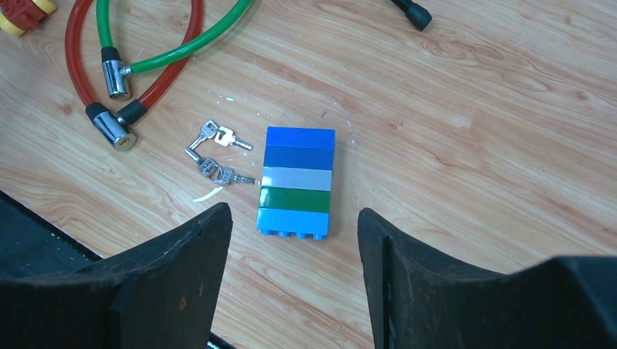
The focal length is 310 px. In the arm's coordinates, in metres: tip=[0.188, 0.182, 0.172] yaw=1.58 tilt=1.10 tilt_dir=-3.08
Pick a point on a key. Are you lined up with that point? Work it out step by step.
Key: pixel (225, 138)
Going straight down, the gripper lands at: (315, 225)
Gap right in the picture ~ -0.096 m
Gap up in the picture ~ 0.094 m
Picture right, in the arm's axes = (cos(yaw), sin(yaw)) = (cos(1.58), sin(1.58)) = (-0.009, 1.000)
Picture up, in the arm's axes = (-sin(yaw), cos(yaw)) = (-1.000, -0.009)
Move = gap right * picture right + gap up * picture up = -0.096 * (-0.009, 1.000) + 0.094 * (-1.000, -0.009) = (-0.093, -0.097) m
New position = tip + move = (0.188, 0.182) + (-0.093, -0.097) = (0.095, 0.085) m
Length of the move = sqrt((-0.093)**2 + (-0.097)**2) = 0.134 m
Lined up (within 0.02 m)? 0.134 >= 0.02, so no
